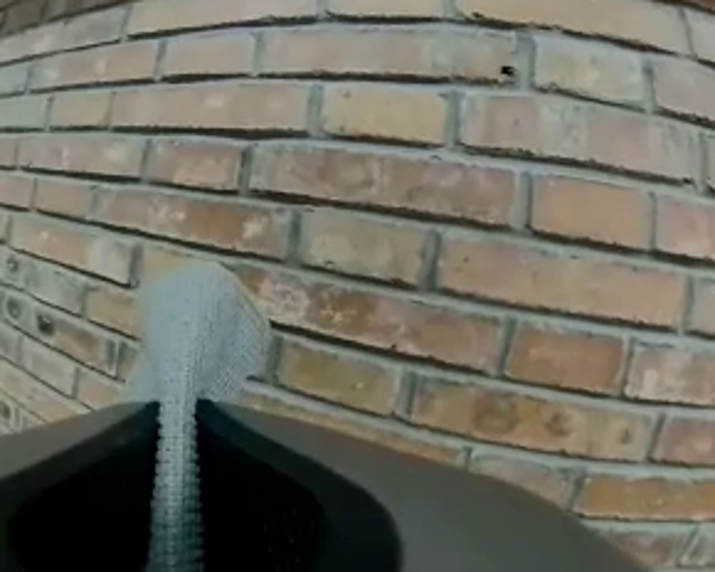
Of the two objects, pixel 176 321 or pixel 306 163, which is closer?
pixel 176 321

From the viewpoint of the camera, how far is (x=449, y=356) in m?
0.341

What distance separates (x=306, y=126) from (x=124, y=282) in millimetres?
257

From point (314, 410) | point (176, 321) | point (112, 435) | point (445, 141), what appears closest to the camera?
point (112, 435)

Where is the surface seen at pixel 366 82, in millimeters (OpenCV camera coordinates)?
(18, -178, 317)

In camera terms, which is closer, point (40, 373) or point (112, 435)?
point (112, 435)

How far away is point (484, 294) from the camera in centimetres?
33.3

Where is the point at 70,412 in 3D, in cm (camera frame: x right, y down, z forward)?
(-35.1, 18.6, 38.2)

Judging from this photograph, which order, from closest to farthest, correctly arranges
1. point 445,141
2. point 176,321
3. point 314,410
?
point 176,321 → point 445,141 → point 314,410

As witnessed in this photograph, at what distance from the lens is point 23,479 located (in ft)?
0.151

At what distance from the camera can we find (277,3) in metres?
0.307

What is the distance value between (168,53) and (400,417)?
0.435 m

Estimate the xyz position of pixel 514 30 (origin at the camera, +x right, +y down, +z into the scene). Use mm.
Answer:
(156, -210, 303)

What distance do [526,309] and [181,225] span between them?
323 mm

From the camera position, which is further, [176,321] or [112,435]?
[176,321]

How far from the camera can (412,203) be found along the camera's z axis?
0.327 metres

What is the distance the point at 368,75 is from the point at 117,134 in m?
0.283

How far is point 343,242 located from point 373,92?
0.444 ft

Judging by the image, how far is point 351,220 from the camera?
0.332 m

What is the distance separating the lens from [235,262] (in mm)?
343

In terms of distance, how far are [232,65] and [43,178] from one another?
0.978 feet

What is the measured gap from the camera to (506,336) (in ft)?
1.102

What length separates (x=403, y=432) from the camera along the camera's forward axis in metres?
0.351
